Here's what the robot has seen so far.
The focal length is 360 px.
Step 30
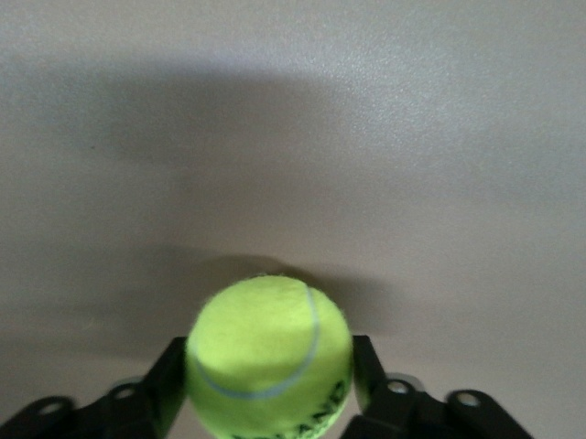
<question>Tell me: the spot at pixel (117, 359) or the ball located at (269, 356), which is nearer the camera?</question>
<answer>ball located at (269, 356)</answer>
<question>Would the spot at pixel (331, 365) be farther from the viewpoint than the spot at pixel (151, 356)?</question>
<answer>No.</answer>
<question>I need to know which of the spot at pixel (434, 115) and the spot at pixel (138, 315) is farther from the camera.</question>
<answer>spot at pixel (138, 315)</answer>
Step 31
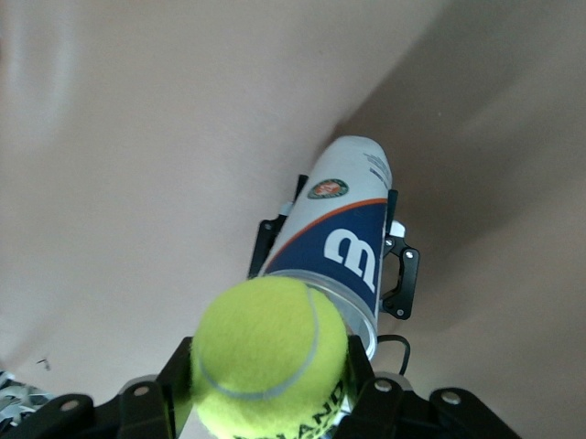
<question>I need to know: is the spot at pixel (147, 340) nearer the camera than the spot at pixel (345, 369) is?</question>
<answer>No.</answer>
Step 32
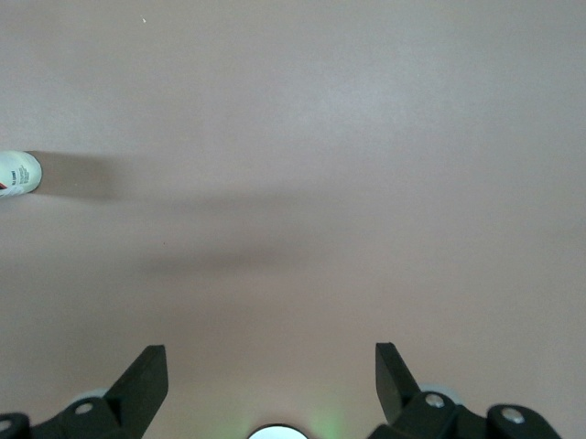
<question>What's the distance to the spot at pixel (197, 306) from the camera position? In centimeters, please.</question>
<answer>65.3</answer>
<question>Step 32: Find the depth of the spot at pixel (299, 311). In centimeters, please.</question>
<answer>65.1</answer>
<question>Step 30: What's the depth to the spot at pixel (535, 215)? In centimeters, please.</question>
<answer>15.9</answer>
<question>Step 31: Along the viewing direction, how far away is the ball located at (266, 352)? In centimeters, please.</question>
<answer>12.2</answer>
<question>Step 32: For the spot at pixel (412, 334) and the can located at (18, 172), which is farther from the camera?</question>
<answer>spot at pixel (412, 334)</answer>
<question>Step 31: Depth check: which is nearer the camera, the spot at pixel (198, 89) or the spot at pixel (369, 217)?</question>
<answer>spot at pixel (369, 217)</answer>
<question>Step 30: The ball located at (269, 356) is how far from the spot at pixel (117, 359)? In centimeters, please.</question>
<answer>9.9</answer>
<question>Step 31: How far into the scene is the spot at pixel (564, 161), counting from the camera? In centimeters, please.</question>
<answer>30.1</answer>
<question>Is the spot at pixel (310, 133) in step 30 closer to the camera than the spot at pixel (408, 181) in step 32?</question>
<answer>Yes.</answer>
